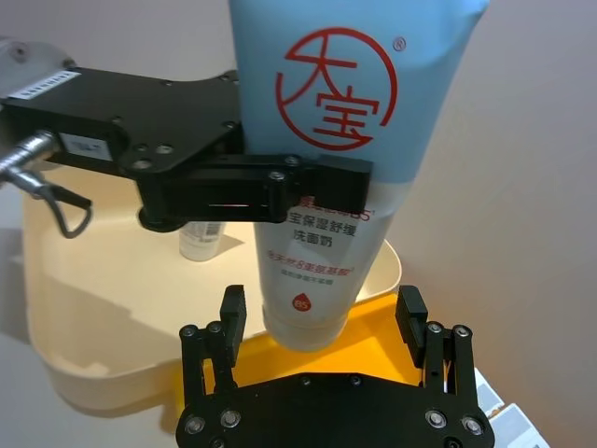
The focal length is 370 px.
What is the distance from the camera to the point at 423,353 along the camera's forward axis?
14.2 centimetres

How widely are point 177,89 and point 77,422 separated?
0.28m

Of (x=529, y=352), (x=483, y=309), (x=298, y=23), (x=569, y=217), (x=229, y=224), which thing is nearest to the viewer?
(x=298, y=23)

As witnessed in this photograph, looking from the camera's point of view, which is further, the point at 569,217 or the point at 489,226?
the point at 489,226

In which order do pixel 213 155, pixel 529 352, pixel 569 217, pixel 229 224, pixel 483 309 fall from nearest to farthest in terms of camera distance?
pixel 213 155 → pixel 569 217 → pixel 529 352 → pixel 483 309 → pixel 229 224

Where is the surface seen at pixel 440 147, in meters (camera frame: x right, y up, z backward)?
(0.136, 0.074, -0.353)

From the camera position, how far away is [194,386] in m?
0.13

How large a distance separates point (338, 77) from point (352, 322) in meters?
0.28

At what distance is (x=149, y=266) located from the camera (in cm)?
40.8

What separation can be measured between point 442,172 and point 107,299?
0.36m

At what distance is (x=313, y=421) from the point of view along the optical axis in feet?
0.35

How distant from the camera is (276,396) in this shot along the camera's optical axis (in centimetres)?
11.5

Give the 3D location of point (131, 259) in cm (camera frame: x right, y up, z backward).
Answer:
(-18.8, -3.9, -40.8)

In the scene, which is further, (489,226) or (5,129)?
(489,226)

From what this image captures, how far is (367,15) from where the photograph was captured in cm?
9.5

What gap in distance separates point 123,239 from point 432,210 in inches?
13.56

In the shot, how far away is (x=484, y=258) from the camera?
12.90 inches

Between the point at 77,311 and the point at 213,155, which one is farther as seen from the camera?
the point at 77,311

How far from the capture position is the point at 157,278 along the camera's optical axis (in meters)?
0.40

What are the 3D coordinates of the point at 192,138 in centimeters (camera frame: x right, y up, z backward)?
(-3.5, 2.8, -12.1)

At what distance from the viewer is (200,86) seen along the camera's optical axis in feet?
0.49

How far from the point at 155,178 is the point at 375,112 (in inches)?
2.70

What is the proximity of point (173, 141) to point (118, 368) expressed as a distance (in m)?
0.28
